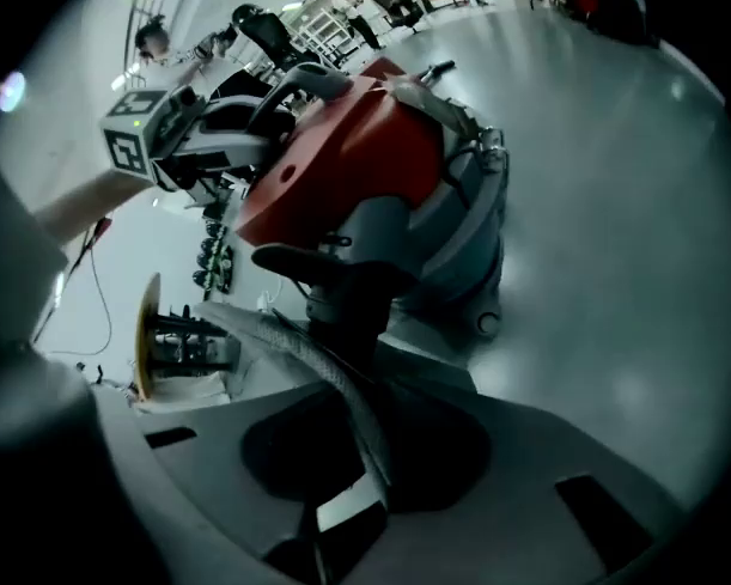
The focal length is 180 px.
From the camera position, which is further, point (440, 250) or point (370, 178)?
point (440, 250)

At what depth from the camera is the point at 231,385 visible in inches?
53.34

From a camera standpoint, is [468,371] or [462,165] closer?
[462,165]

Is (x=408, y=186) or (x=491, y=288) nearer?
(x=408, y=186)

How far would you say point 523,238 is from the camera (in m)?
0.35

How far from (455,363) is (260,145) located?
21.10 inches

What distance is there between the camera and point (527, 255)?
342 millimetres

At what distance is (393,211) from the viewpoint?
0.364 ft

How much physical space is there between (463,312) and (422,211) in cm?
27.4

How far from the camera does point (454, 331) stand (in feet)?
1.37

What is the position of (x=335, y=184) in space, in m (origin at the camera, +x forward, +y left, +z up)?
(0.094, 0.017, 0.062)

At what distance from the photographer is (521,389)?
11.70 inches

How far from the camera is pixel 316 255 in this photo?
10.0 cm

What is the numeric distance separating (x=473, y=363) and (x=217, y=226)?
454.5cm

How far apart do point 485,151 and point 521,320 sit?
37.8 centimetres

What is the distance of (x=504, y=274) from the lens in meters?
0.37

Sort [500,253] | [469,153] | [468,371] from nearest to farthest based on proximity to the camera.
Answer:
[469,153] → [500,253] → [468,371]

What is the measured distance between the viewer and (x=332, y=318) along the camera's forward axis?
113 millimetres

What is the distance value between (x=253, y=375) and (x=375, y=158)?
141.3 cm

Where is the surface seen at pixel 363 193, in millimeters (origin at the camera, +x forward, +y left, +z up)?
(104, 2, 62)

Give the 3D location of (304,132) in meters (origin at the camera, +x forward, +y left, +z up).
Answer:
(0.106, 0.046, 0.121)

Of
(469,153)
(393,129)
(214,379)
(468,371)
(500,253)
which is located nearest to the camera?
(393,129)

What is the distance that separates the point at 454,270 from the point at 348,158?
0.462 ft
